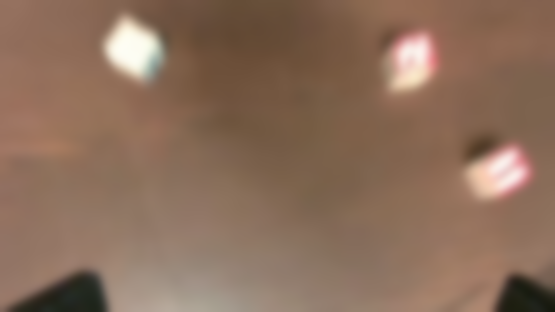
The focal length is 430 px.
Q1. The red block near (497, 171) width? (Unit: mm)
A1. 49

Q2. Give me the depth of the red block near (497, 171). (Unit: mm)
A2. 334

